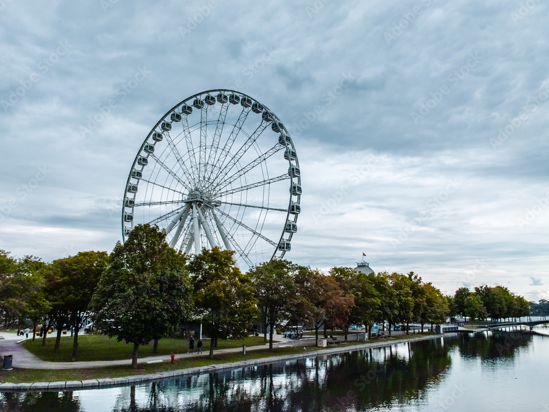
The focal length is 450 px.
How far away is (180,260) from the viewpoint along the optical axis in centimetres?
3605

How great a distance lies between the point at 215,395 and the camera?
83.3ft

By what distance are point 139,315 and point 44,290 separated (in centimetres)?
1129

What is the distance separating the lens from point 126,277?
31157 millimetres

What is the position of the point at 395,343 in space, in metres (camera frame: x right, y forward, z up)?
(17.55, 64.89, -19.90)

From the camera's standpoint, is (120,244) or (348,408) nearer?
(348,408)

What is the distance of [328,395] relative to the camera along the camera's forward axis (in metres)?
25.6

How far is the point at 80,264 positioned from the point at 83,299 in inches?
113

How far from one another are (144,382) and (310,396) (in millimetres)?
11059

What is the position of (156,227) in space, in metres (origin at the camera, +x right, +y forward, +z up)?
(-9.10, 34.65, -1.68)

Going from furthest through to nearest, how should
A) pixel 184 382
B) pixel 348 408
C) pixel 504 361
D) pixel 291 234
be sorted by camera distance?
pixel 291 234 → pixel 504 361 → pixel 184 382 → pixel 348 408

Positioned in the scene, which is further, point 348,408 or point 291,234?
point 291,234

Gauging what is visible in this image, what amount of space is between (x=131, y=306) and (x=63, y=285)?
998cm

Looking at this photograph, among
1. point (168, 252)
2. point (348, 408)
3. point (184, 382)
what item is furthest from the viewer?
point (168, 252)

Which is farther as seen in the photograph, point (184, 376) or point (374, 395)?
point (184, 376)

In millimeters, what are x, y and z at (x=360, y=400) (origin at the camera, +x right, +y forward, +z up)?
(4693, 24297, -10564)

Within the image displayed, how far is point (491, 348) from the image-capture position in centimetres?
5760

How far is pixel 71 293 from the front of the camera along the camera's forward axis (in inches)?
1411

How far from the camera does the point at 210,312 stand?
38.7 m

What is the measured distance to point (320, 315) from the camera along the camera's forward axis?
48592 millimetres

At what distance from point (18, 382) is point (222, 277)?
1796 centimetres

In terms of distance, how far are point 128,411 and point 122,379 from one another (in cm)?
791

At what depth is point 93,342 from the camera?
49.0 metres
